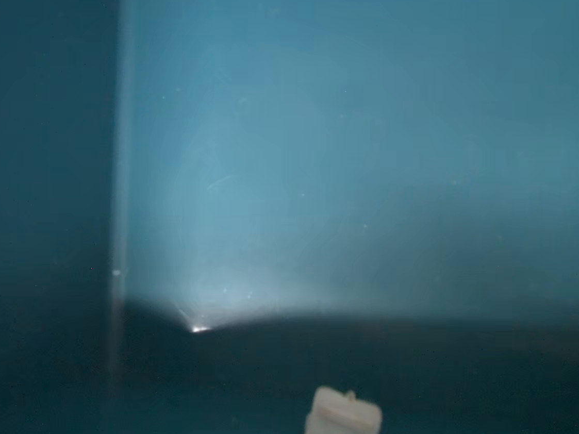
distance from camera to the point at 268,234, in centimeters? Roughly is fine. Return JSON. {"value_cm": 12}
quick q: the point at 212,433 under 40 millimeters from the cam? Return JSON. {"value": false}
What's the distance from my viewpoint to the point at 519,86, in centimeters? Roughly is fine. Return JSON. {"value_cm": 10}
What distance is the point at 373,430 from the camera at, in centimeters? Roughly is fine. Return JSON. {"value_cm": 9}
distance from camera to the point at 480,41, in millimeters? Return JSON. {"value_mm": 108}
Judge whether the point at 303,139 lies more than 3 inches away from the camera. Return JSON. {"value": true}
